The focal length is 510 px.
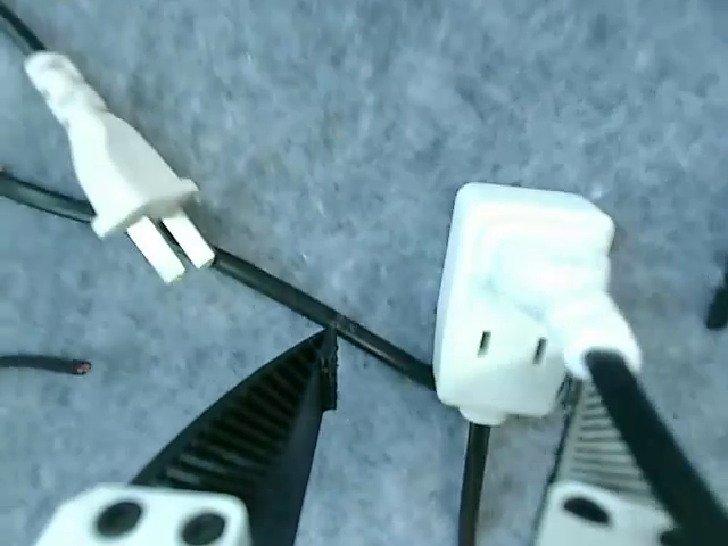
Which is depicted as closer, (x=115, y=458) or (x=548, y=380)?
(x=548, y=380)

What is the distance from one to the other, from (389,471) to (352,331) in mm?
45

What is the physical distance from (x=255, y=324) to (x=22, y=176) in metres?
0.068

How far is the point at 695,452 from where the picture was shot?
132mm

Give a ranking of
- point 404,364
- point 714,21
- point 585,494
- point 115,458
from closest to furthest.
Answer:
point 585,494, point 714,21, point 404,364, point 115,458

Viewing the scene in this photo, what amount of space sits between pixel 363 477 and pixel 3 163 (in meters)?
0.125

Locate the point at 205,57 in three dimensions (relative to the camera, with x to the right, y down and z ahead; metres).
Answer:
(-0.035, -0.047, 0.112)

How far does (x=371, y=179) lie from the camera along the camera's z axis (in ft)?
0.384

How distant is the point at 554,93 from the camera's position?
106mm

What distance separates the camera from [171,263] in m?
0.111

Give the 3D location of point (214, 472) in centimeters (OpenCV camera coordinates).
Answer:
(-2.5, 3.3, 8.5)

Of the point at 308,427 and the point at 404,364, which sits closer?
the point at 308,427

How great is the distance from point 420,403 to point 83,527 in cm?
8.6

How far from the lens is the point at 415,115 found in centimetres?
11.1

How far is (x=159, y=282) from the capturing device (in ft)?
0.439

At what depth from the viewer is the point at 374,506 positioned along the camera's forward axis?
0.152 m

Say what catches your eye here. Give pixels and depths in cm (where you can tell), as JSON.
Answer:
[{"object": "white outlet socket", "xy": [518, 296]}, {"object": "loose two-prong plug", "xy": [115, 171], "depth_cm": 10.4}]

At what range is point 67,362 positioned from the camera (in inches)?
5.66
